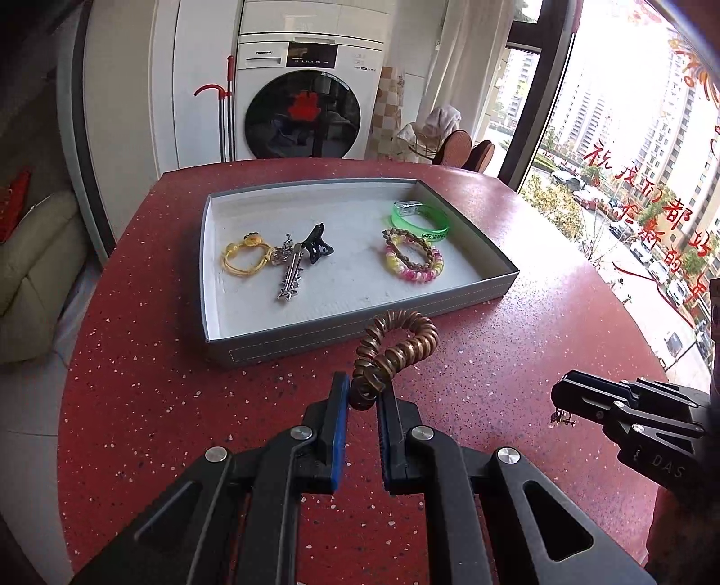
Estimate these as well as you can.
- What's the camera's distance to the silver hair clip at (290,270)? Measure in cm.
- Close to 24.1 cm.
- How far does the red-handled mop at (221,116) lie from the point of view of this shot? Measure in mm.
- The red-handled mop at (221,116) sits about 679 mm away.
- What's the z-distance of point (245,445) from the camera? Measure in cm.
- Depth: 14.9 cm.
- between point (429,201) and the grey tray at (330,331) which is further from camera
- Point (429,201) is further.
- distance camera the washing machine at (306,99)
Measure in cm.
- 88.4 cm.
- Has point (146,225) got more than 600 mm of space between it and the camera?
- no
